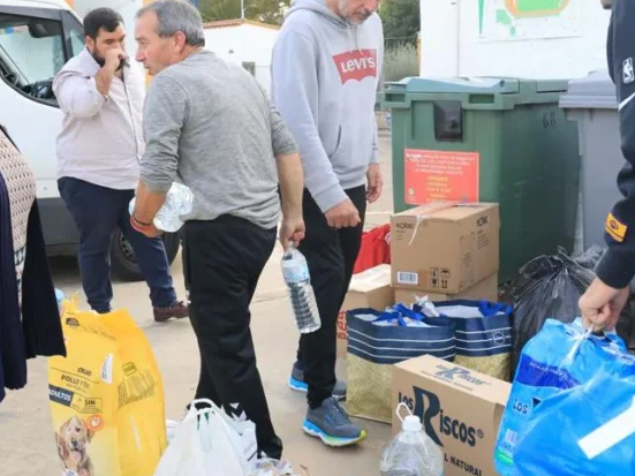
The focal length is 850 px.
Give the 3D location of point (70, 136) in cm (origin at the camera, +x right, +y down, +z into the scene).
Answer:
(-139, -57, 473)

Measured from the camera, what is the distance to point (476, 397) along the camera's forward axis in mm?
2999

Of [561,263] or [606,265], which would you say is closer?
[606,265]

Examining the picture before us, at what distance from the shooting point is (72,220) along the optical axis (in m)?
5.99

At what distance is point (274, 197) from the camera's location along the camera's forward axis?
2947mm

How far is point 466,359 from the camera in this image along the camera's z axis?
3.57 meters

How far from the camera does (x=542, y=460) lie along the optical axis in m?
1.55

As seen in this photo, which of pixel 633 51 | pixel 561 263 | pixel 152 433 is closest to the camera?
pixel 633 51

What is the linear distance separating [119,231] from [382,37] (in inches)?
123

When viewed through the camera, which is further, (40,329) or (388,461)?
(388,461)

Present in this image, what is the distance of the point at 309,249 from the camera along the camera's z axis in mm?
3380

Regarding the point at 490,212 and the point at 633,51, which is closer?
the point at 633,51

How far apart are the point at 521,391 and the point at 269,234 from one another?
3.34ft

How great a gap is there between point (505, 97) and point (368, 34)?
1.33m

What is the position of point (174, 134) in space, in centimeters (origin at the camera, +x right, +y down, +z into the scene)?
(-47, -34, 275)

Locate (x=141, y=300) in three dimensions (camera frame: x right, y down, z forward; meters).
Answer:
(-1.20, 0.42, 5.74)

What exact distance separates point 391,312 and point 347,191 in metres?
0.59

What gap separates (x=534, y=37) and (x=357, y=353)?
25.9ft

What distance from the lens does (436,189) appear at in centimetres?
483

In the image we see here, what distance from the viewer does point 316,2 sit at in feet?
11.1

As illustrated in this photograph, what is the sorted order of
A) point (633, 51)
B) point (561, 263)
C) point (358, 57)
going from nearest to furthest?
point (633, 51) < point (358, 57) < point (561, 263)

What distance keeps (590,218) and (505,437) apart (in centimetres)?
243

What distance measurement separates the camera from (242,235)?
282 cm
